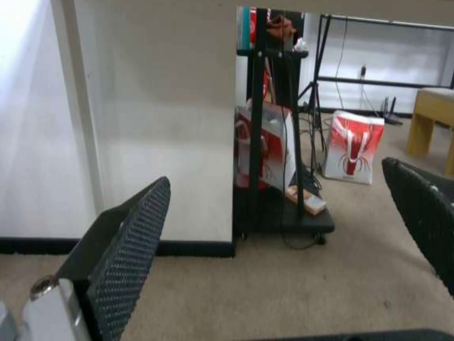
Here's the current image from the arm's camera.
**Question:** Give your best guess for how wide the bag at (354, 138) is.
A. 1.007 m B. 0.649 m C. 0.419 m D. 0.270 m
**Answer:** D

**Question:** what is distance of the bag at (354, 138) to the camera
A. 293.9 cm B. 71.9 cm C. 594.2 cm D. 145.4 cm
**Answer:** D

